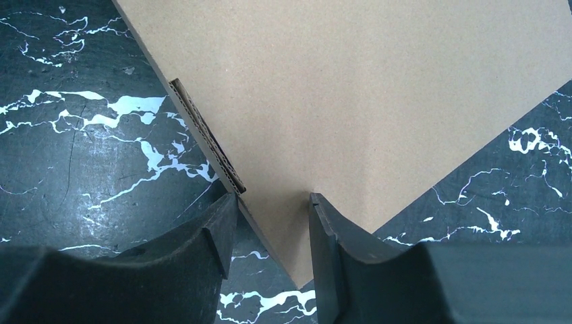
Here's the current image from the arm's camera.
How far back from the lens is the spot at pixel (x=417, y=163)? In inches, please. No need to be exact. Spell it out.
Seven inches
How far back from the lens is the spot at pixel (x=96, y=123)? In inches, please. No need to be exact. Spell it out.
Seven inches
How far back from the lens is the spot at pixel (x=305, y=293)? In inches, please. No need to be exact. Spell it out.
Nine inches
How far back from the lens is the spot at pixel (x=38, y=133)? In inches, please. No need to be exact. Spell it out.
Six inches
